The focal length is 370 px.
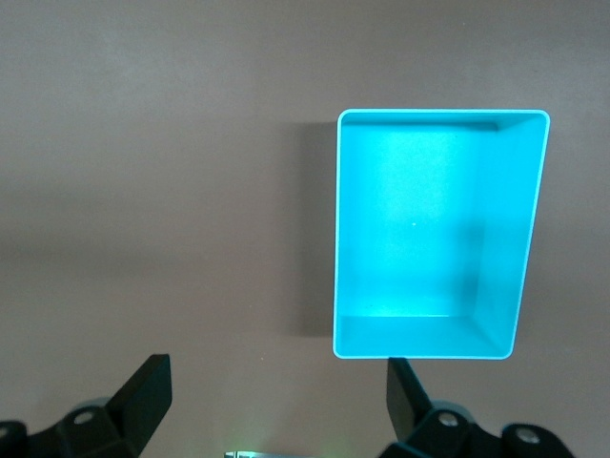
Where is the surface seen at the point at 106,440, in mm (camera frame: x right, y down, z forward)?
(-53, 56, 97)

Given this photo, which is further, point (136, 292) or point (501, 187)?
point (136, 292)

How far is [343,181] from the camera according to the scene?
0.536 metres

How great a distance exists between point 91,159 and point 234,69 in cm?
24.8

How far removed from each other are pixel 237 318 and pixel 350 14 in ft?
1.547

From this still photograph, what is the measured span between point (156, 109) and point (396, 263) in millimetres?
416

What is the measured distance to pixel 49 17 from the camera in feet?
1.605

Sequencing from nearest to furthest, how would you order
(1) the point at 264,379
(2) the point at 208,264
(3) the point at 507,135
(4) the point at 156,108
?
(3) the point at 507,135, (4) the point at 156,108, (2) the point at 208,264, (1) the point at 264,379

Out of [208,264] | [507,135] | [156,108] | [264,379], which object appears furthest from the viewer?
[264,379]

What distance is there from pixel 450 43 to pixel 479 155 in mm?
156

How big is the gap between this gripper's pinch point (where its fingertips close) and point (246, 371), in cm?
49.9

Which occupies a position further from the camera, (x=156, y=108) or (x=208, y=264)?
(x=208, y=264)

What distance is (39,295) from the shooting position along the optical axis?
0.592 metres

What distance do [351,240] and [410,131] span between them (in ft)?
0.585

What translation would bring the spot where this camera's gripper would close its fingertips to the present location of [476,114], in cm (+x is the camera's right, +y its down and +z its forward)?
(20.6, -19.5, 26.1)

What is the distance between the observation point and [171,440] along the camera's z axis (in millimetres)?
660

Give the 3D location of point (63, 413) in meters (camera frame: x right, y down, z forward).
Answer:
(-0.433, 0.325, 0.649)

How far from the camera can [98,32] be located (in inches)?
19.39

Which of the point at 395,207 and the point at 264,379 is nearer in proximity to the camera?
the point at 395,207

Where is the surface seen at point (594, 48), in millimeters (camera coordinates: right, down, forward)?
(381, -242, 486)

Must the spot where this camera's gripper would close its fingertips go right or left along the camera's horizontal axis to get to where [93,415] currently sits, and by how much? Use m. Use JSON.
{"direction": "left", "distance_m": 0.053}

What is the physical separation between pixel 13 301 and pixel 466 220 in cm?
72.7

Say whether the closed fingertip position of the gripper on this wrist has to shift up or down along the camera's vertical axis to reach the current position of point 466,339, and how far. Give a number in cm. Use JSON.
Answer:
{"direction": "down", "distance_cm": 9.0}

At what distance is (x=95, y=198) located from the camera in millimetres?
550

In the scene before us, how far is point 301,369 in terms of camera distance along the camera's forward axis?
617 mm

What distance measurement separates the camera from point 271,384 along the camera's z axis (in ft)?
2.053

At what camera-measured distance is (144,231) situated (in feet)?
1.841
